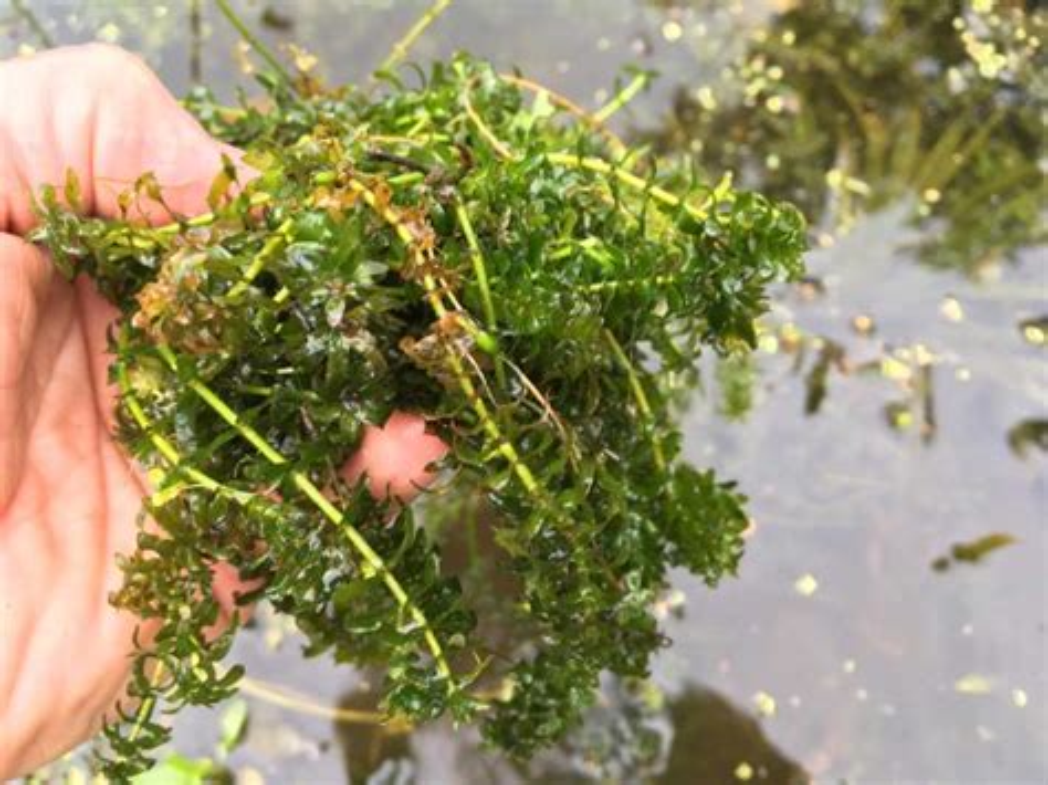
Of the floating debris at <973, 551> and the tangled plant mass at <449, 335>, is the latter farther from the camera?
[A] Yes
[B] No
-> B
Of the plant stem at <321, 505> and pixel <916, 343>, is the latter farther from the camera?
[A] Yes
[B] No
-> A
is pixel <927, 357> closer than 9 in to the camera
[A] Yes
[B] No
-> B
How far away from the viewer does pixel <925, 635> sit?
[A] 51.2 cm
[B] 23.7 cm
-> A
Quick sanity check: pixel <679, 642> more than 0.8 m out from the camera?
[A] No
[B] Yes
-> A
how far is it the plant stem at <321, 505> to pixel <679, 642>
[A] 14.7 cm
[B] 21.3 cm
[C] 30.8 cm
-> B
